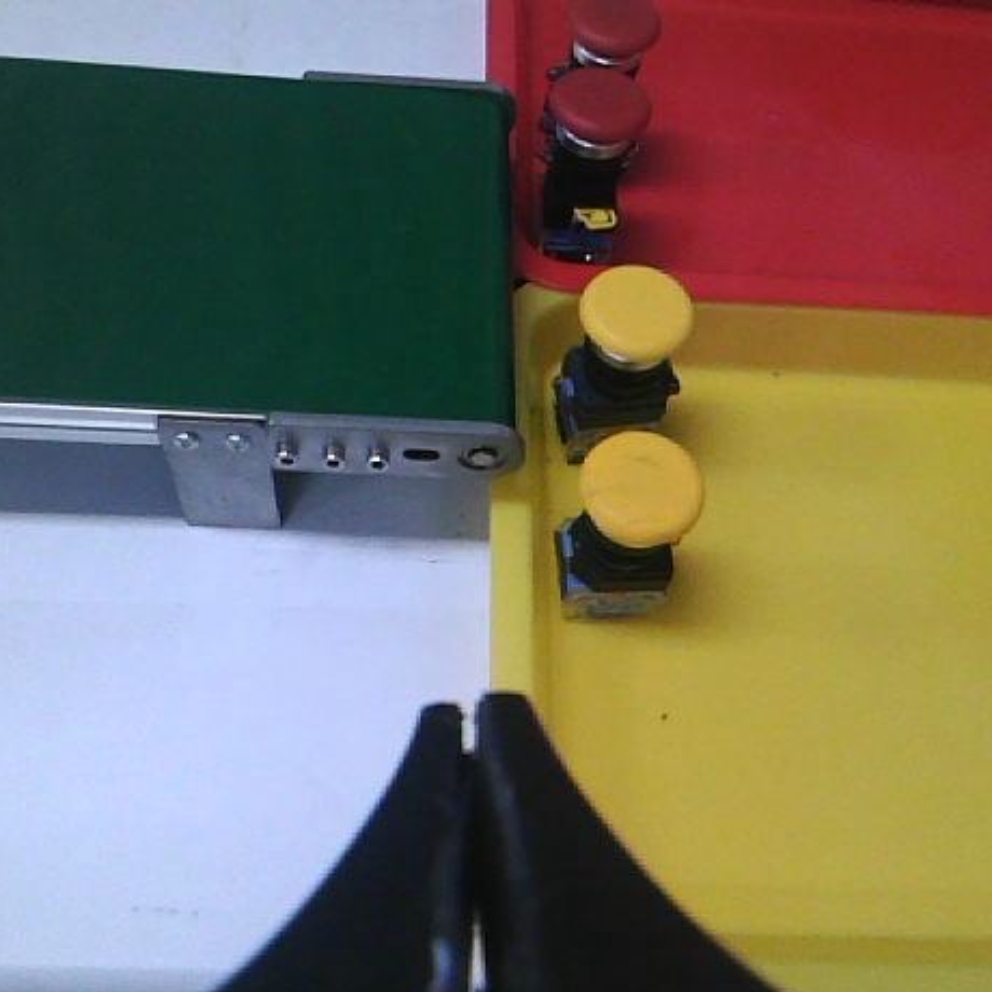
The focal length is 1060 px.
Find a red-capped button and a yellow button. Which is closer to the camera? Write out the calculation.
Red-capped button: pixel (600, 106), depth ≈ 39.1 cm
Yellow button: pixel (639, 484), depth ≈ 31.6 cm
Comparison: 31.6 < 39.1
Closer to the camera: yellow button
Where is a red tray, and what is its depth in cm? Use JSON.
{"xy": [850, 152], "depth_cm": 49.9}
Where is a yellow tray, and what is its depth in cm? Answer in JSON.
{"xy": [874, 745], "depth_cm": 35.8}
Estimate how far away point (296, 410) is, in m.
0.329
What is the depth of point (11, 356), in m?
0.330
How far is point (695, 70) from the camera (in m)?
0.520
